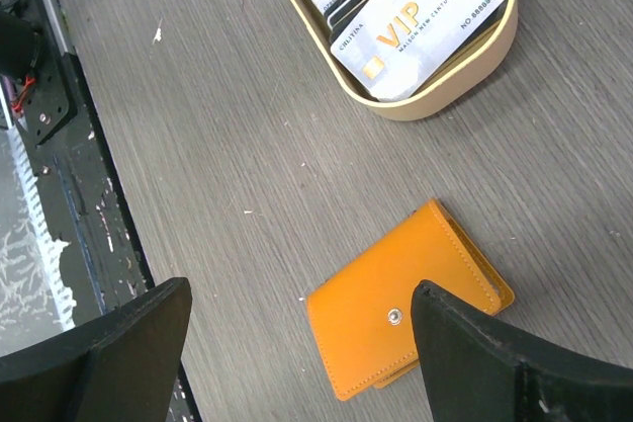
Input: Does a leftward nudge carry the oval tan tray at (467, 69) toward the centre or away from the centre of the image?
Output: toward the centre
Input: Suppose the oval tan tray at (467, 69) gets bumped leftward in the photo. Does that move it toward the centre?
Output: yes
